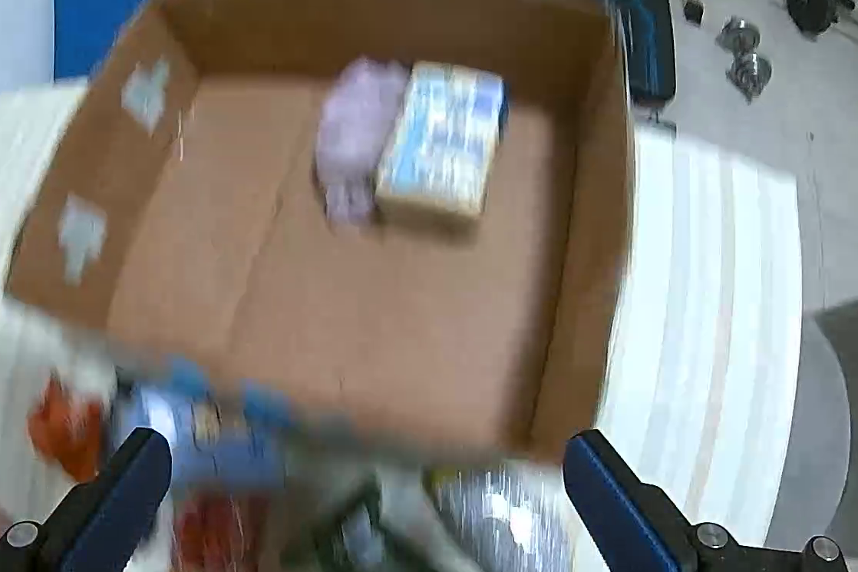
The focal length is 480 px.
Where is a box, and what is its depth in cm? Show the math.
Pixel: (435, 165)
Edges: (392, 134), (492, 158)
Size in pixels = sqrt((492 - 392)^2 + (158 - 134)^2) = 103 px
True size ≈ 5.7 cm
Distance from the camera = focal length * true size / size in pixels = 480 * 5.7 / 103 = 26.6 cm
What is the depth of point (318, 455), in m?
0.275
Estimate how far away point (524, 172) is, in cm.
28.3
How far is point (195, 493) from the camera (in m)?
0.260
